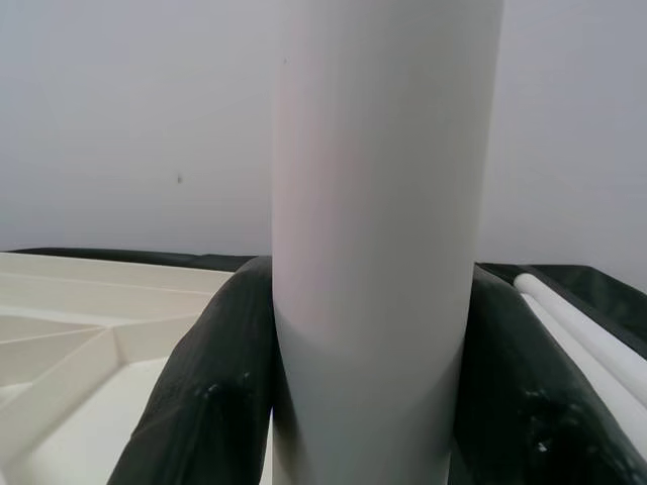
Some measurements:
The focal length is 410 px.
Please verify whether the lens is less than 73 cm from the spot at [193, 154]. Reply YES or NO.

YES

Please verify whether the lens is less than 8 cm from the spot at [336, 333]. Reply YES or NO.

YES

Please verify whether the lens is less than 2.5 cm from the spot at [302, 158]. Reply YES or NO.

NO

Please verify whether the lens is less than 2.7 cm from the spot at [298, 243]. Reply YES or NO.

NO

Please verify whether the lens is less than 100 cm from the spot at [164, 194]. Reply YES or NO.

YES

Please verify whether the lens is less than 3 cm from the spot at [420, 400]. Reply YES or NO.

NO

